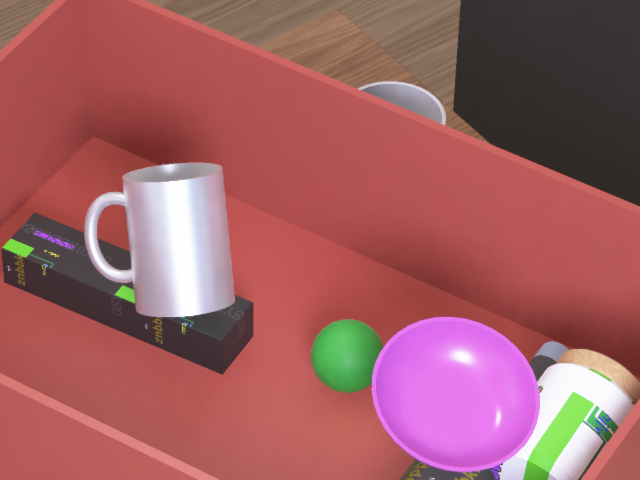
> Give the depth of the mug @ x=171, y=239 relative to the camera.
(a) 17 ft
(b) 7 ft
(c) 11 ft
(b) 7 ft
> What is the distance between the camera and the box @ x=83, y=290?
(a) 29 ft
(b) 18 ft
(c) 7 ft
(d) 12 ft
(c) 7 ft
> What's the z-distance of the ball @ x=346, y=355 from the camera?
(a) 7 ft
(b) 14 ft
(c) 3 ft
(a) 7 ft
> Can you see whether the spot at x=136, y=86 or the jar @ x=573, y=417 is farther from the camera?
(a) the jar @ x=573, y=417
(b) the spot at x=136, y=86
(b) the spot at x=136, y=86
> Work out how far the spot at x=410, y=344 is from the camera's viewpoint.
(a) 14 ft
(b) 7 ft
(b) 7 ft
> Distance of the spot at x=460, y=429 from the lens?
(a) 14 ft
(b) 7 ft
(b) 7 ft
